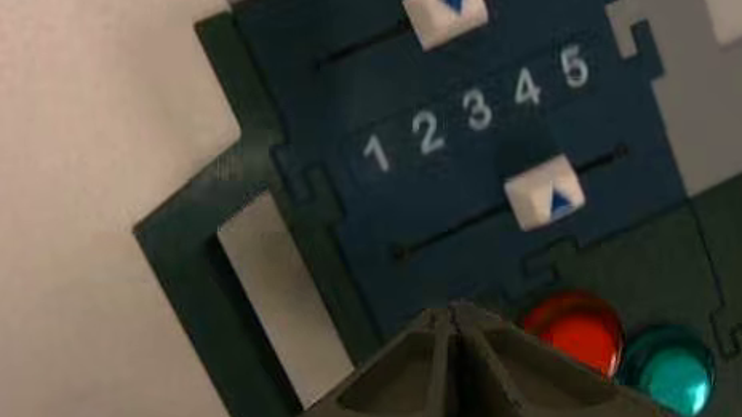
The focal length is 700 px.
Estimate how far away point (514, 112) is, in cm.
19.1
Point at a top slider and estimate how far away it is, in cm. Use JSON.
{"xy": [446, 8], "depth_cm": 16.8}
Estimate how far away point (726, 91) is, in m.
0.201
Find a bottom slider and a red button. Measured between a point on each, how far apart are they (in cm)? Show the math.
Bottom slider: at (542, 192), depth: about 18.4 cm
Red button: at (576, 329), depth: about 19.6 cm
Offset across the image: about 4.0 cm
Depth offset = 19.6 - 18.4 = 1.2 cm
Distance = sqrt(offset across the image^2 + depth offset^2) = sqrt(4.0^2 + 1.2^2) = 4.2 cm
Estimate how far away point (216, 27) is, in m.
0.174
